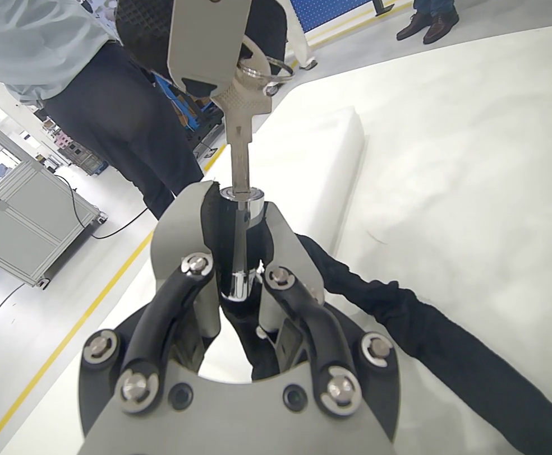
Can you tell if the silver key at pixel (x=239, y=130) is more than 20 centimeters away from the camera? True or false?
False.
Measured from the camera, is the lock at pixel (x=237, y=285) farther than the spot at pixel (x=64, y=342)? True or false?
False.
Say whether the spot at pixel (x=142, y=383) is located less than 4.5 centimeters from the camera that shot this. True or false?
False.
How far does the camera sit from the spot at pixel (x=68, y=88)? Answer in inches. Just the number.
24.7
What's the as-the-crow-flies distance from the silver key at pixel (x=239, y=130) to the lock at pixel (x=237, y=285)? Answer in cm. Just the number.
6.2
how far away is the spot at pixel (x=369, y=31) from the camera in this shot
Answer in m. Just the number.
2.264
